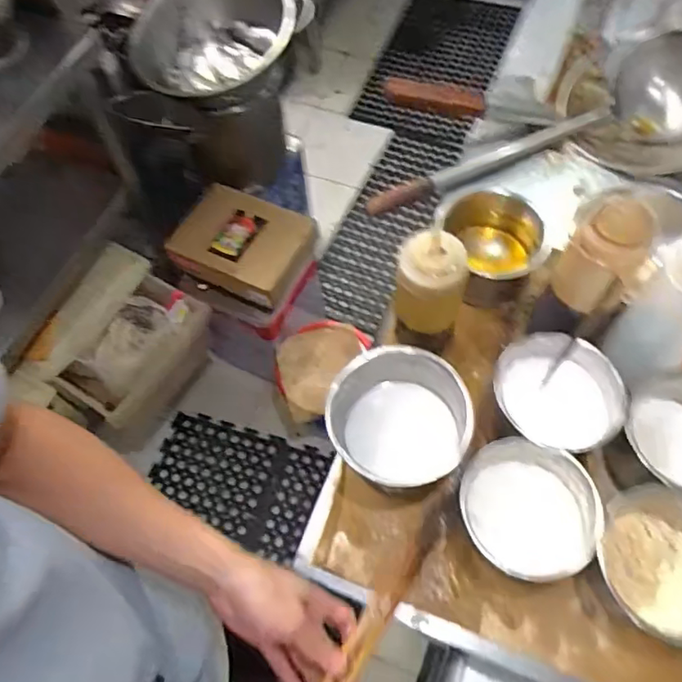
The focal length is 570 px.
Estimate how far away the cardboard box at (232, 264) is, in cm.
124.2
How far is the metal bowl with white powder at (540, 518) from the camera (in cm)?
54.9
